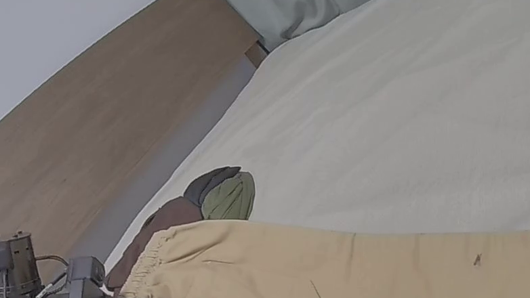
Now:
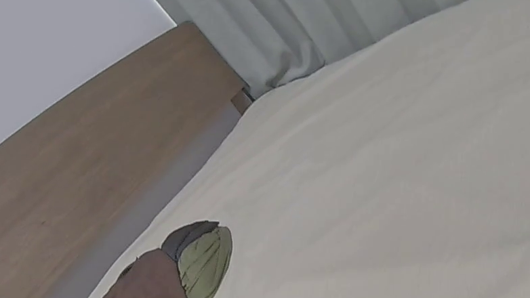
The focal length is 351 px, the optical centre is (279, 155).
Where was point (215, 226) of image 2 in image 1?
[236, 171]
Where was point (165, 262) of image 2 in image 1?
[188, 208]
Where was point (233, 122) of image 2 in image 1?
[249, 74]
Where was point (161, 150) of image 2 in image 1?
[178, 104]
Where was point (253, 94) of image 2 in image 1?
[268, 46]
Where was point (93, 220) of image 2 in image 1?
[114, 175]
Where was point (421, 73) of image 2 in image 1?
[441, 14]
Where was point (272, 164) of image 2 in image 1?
[291, 110]
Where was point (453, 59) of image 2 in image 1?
[473, 0]
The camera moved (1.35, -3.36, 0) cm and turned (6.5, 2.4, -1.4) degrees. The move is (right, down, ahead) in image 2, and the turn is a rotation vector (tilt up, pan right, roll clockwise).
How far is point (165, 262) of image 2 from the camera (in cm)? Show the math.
Same point in image 1: (188, 208)
Lens distortion: too large to triangulate
Depth ≈ 62.8 cm
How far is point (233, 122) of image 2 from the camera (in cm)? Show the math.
Same point in image 1: (249, 74)
Lens distortion: small
Without the rotation = (249, 74) rotated by (-6.5, -2.4, 1.4) degrees = (236, 114)
Shift in y = 114 − 122 = -8 px, too small to triangulate
Depth ≈ 146.4 cm
